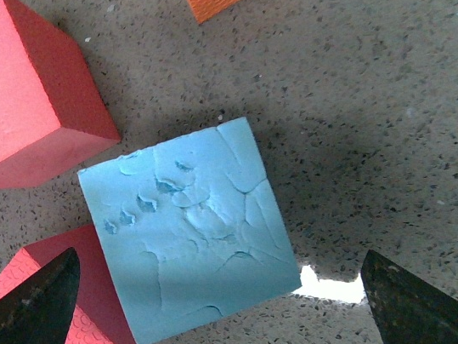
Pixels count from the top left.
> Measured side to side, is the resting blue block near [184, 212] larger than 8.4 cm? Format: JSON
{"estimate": false}
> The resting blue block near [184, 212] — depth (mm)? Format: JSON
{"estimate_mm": 106}
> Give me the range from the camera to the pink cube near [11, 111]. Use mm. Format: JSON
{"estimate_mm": 123}
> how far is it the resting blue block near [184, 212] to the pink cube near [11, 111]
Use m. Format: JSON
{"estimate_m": 0.075}
